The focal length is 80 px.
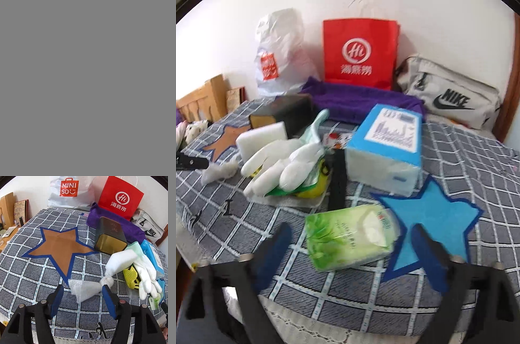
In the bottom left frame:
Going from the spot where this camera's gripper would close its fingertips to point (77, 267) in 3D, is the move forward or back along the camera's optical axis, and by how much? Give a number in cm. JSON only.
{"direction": "forward", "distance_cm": 4.5}

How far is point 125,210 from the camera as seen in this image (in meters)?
0.363

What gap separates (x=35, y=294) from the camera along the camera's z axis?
119 mm

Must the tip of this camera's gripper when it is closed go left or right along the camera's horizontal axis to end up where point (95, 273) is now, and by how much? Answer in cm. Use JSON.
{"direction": "right", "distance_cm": 2.7}

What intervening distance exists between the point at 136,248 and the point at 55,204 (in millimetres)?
432

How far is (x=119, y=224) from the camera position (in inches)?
9.33

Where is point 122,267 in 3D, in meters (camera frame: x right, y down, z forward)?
(0.086, 0.016, 0.161)

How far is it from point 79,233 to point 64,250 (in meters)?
0.088

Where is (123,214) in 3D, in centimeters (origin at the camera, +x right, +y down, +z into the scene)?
(24.0, -28.5, 38.8)

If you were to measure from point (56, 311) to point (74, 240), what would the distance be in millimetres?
186

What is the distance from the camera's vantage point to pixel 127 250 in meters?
0.176

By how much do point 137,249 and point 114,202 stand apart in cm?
32.2

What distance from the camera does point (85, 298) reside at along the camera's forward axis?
0.132m

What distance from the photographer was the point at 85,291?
13.2cm

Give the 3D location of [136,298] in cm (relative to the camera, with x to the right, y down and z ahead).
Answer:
(14.4, 9.9, 16.1)

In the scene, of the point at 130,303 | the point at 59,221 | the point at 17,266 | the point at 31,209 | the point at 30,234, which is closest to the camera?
the point at 17,266

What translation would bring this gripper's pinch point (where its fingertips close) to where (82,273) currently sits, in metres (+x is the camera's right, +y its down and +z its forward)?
(-0.002, -0.016, 0.039)

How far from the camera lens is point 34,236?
0.193 metres

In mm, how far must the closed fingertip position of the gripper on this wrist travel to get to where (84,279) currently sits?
33

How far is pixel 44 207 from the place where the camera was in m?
0.473

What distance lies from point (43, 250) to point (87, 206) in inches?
13.01

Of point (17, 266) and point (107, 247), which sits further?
point (107, 247)

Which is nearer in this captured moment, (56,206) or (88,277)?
(88,277)

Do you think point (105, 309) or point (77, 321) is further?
point (105, 309)

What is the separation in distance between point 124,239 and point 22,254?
260mm

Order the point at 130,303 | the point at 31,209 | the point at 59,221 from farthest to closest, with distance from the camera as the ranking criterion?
the point at 31,209, the point at 59,221, the point at 130,303

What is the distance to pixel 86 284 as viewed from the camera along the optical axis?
5.35 inches
